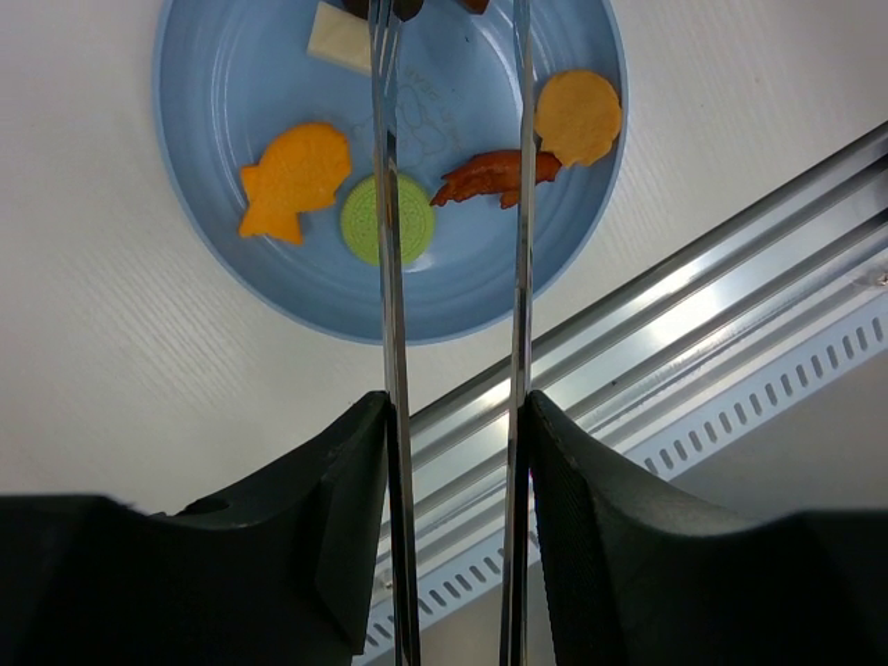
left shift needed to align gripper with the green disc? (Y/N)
Y
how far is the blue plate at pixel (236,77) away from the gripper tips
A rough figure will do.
7 inches
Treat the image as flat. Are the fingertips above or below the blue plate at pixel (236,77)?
below
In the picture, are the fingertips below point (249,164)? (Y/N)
Y
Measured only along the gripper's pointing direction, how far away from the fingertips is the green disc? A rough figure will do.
5 inches
